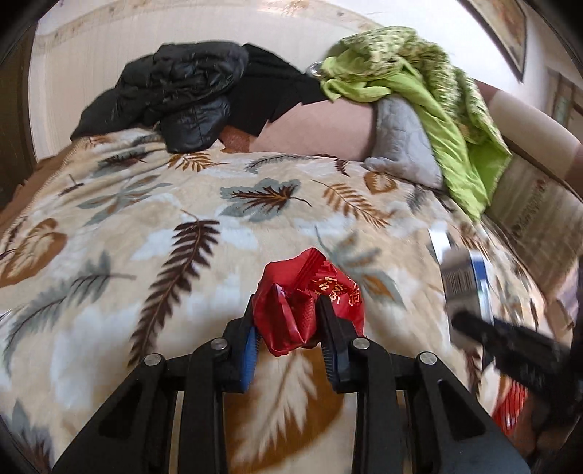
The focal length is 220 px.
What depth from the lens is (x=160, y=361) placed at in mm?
61

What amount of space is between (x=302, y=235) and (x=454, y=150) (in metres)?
0.642

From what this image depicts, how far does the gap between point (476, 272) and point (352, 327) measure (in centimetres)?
13.8

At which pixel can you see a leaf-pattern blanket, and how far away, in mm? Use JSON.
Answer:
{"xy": [109, 226], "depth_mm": 212}

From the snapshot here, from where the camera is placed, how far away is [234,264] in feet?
0.835

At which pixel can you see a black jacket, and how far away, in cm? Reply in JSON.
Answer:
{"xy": [175, 98], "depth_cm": 39.5}

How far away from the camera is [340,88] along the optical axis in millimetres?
571

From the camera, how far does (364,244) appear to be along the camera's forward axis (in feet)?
1.087

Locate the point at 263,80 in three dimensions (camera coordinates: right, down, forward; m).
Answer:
(-0.075, -0.458, 0.507)

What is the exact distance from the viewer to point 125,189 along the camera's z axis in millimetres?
311

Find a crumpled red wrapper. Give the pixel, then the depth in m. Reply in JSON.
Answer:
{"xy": [306, 299], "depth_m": 0.093}

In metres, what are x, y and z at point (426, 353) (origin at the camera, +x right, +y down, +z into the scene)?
(0.050, 0.040, 0.065)

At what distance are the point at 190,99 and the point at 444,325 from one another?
2.118 feet

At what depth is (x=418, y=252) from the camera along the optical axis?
34.1 cm

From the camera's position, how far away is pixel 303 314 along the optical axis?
8.6 centimetres

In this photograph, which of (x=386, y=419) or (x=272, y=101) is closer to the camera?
(x=386, y=419)

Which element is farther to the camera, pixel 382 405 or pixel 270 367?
pixel 270 367

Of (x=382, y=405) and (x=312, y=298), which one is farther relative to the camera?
(x=312, y=298)

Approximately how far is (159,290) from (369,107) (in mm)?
770

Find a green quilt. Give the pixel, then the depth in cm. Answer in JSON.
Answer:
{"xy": [448, 120], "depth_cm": 51.7}

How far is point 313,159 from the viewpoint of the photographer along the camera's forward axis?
0.566 metres
